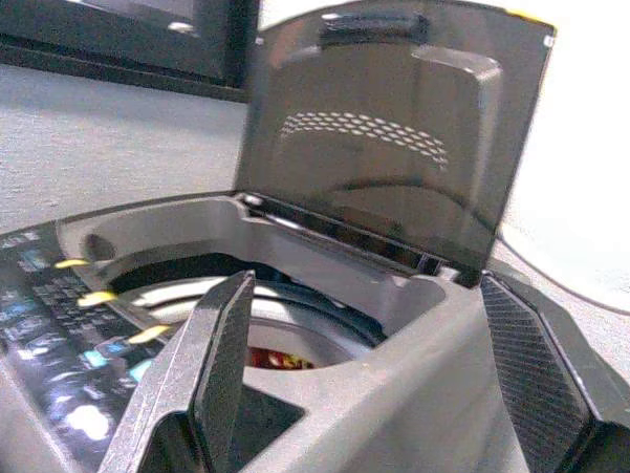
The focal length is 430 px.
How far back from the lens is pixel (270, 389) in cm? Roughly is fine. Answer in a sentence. From the viewpoint of this photo, pixel (270, 389) is 24 centimetres away.
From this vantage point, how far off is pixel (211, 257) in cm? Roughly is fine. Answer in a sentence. Relative to the camera, pixel (211, 257) sits at a depth of 64 centimetres.
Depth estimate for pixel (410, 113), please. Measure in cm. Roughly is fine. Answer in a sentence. The camera sees pixel (410, 113) at a depth of 48 centimetres.
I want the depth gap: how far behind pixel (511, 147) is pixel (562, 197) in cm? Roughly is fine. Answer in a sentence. Taking pixel (511, 147) as the reference, pixel (562, 197) is farther away by 13 centimetres.
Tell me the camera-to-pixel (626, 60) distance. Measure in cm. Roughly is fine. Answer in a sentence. The depth of pixel (626, 60) is 48 centimetres.
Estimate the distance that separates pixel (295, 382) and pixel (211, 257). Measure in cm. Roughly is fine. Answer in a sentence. The segment joining pixel (295, 382) and pixel (211, 257) has a length of 42 centimetres.
